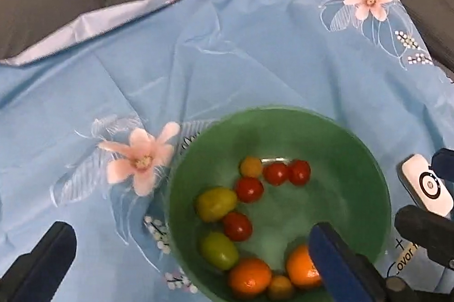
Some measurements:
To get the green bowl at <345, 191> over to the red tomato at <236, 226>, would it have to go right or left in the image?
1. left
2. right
1
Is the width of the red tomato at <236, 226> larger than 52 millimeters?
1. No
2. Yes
1
